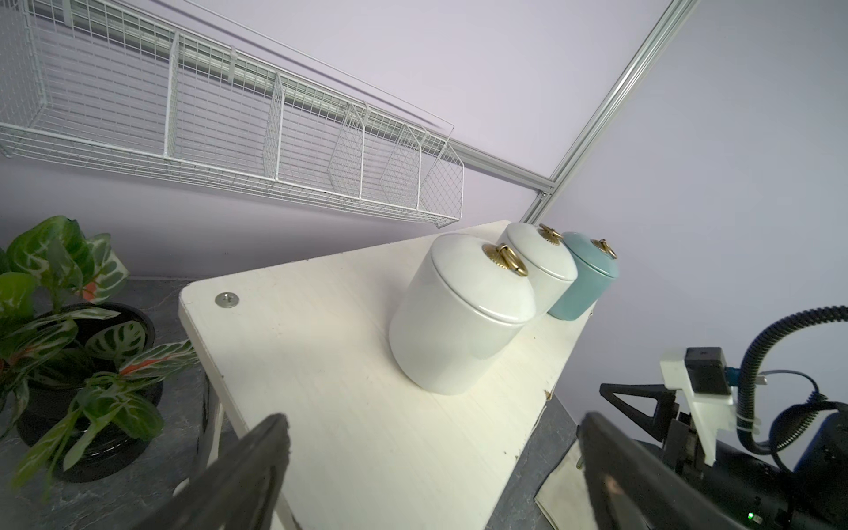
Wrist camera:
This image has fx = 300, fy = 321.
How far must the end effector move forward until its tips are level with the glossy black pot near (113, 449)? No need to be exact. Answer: approximately 0.14 m
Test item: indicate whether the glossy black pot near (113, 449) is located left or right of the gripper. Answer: left
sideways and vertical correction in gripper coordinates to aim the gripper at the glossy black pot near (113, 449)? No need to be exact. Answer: 0.34 m left, then 0.23 m down
